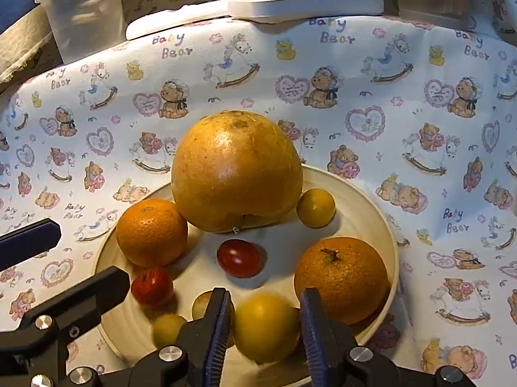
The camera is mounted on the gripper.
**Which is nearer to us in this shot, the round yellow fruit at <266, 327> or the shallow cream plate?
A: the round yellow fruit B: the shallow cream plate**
A: the round yellow fruit

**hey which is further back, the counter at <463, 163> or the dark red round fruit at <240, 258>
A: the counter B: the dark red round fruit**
A: the counter

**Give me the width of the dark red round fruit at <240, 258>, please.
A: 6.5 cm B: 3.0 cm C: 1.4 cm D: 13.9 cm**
B: 3.0 cm

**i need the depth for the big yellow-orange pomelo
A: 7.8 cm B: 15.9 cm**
B: 15.9 cm

